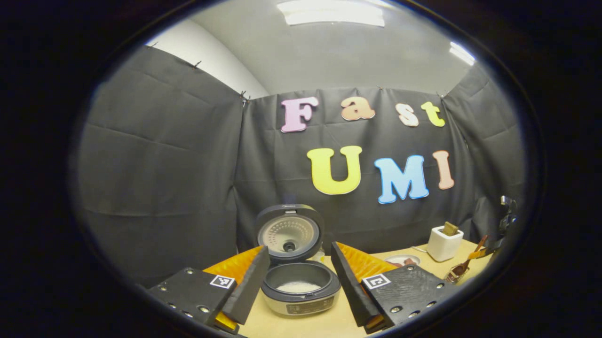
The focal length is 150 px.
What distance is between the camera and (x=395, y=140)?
890 millimetres

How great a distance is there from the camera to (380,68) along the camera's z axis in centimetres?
174.9

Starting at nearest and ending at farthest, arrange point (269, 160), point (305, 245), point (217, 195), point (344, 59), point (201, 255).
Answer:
point (305, 245)
point (201, 255)
point (217, 195)
point (269, 160)
point (344, 59)

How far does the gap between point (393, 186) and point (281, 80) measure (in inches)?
115.27

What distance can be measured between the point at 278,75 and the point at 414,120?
2.585 metres

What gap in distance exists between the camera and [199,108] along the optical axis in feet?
2.538

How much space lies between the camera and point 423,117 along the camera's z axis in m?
0.864

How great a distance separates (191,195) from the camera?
27.04 inches

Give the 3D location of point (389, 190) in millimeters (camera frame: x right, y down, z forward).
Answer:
(558, 152, 830)

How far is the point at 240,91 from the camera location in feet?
4.368

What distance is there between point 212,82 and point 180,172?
856 mm

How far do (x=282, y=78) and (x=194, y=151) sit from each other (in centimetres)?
259.0

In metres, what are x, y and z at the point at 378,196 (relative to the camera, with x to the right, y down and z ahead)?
(0.486, 0.194, 0.839)

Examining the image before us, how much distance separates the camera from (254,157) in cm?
107.5

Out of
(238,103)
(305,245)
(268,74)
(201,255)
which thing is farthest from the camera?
(268,74)

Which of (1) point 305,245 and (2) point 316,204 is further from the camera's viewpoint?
(2) point 316,204

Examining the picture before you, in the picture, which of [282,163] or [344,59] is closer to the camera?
[282,163]

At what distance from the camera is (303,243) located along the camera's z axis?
0.475 m

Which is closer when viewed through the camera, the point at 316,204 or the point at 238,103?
the point at 316,204

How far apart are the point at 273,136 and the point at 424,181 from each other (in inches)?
46.17

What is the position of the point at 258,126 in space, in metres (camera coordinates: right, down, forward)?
(-0.354, -0.409, 1.159)

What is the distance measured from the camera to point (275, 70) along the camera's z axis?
2174mm

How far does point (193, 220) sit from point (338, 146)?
1066mm
